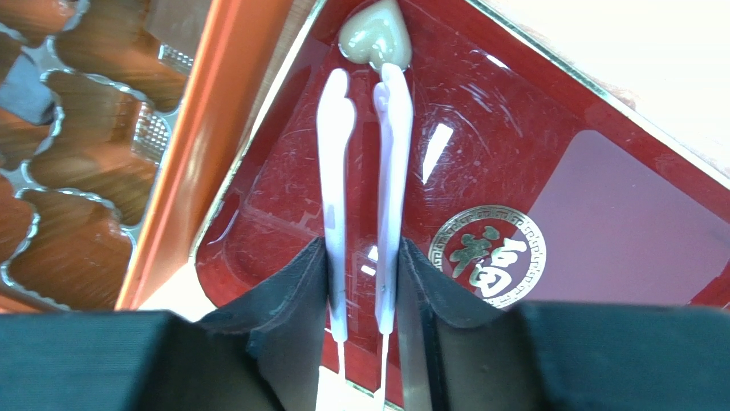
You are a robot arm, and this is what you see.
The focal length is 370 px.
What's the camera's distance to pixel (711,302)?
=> About 7 inches
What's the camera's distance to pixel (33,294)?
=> About 5 inches
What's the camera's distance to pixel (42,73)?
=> About 4 inches
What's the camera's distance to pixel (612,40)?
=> About 6 inches
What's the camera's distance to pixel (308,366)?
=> About 4 inches
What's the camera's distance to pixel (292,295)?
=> About 3 inches
